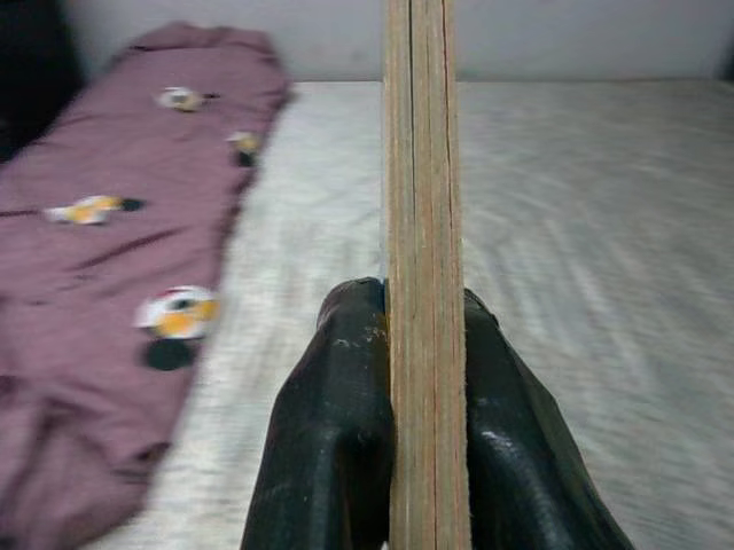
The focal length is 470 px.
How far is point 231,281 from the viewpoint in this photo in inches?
24.73

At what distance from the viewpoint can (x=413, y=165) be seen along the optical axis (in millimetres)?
73

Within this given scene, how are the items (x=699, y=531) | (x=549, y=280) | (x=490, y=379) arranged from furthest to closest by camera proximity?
1. (x=549, y=280)
2. (x=699, y=531)
3. (x=490, y=379)

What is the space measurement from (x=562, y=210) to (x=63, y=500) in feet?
2.44

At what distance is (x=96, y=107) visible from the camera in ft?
3.36

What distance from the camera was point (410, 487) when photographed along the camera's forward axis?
0.06 metres

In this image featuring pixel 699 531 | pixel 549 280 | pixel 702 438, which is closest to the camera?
pixel 699 531

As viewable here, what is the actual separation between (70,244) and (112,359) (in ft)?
0.88

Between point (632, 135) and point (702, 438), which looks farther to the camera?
point (632, 135)

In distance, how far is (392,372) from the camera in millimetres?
64

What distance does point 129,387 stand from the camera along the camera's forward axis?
1.497 feet

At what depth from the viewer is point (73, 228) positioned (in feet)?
2.28

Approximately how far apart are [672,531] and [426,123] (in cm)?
44.2

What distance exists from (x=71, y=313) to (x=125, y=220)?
0.690ft

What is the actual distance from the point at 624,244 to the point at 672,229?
0.336 feet

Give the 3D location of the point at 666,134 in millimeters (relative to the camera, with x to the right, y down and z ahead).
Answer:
(647, -308, 1009)

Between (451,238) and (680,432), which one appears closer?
(451,238)

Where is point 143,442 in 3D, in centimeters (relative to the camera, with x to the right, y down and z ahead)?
(-20.1, 14.9, 41.1)

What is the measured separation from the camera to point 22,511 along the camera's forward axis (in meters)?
0.34

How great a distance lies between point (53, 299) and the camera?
566 millimetres

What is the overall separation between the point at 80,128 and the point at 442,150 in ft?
3.68

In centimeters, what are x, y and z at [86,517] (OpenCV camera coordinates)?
(-21.8, 18.6, 35.6)
